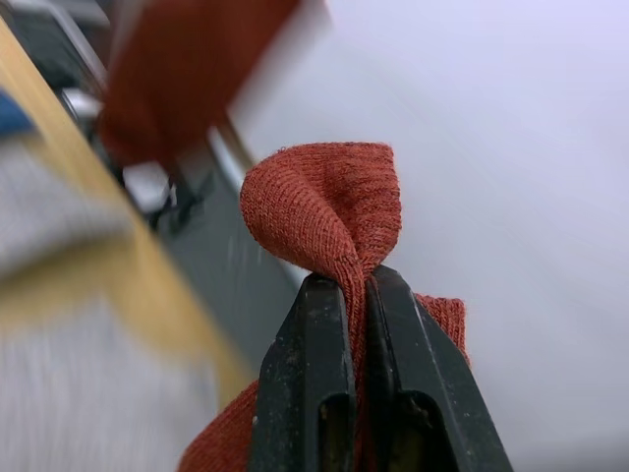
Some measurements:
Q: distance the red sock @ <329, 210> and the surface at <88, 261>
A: Roughly 16.8 cm.
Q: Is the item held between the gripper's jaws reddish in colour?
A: Yes, the item held between the jaws is reddish.
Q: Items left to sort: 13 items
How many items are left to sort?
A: There are 13 items left to sort.
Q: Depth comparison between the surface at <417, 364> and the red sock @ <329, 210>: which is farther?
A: The red sock @ <329, 210>.
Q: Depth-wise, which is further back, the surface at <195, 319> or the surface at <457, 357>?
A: The surface at <195, 319>.
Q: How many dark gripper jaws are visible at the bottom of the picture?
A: Two dark gripper jaws are visible.
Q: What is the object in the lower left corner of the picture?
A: It is a blurry piece of light grey fabric.
